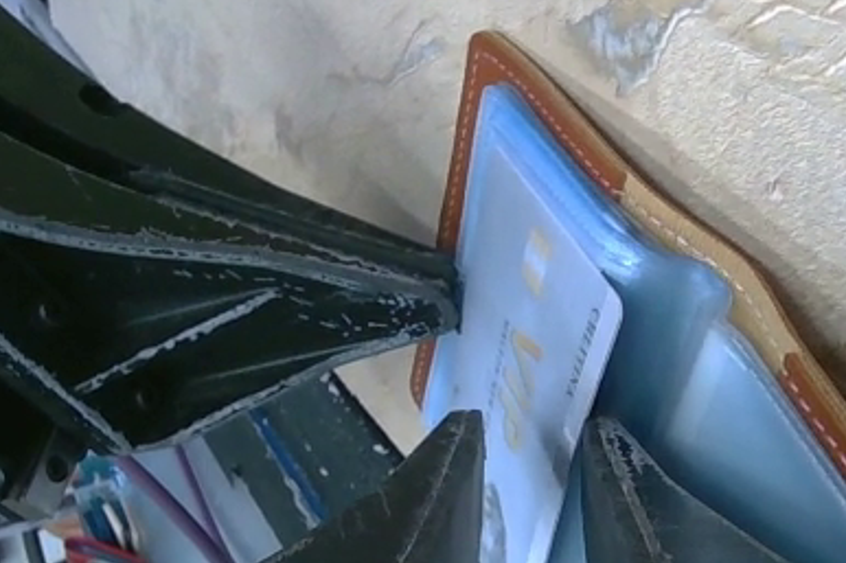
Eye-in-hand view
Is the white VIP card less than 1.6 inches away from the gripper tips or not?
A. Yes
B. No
A
